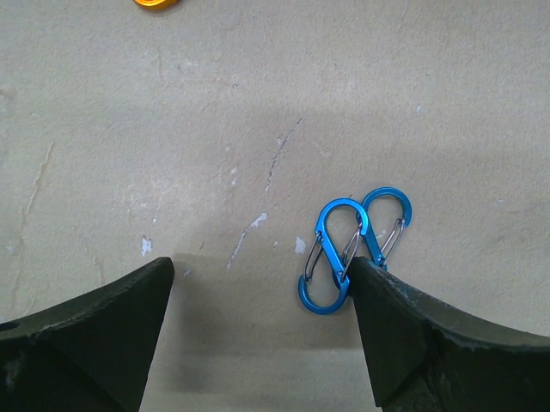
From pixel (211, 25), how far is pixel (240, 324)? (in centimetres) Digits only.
13.8
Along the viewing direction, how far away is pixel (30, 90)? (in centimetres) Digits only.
15.4
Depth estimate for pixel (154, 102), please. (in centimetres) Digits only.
15.3
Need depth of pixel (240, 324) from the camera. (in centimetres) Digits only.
15.5
